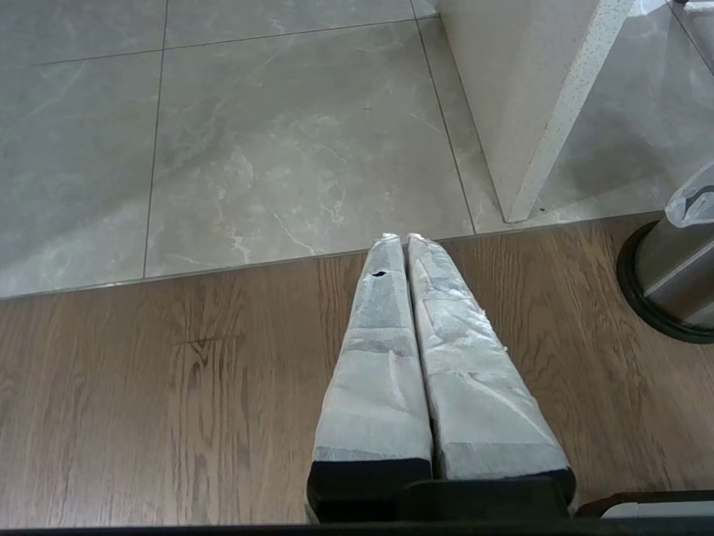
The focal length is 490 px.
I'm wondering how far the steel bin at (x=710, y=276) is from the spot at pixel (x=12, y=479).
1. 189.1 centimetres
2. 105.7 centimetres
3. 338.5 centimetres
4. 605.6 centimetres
2. 105.7 centimetres
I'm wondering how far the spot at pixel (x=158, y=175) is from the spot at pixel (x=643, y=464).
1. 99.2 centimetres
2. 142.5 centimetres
1. 99.2 centimetres
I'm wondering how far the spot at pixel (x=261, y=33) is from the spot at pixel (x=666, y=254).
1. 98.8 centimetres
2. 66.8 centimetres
1. 98.8 centimetres
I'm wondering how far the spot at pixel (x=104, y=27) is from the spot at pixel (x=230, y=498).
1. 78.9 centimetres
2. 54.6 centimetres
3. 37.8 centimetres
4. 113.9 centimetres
4. 113.9 centimetres
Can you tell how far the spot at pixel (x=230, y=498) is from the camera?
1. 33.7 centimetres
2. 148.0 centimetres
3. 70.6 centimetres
3. 70.6 centimetres
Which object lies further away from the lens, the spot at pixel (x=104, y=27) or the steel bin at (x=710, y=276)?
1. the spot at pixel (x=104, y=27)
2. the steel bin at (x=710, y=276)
1. the spot at pixel (x=104, y=27)
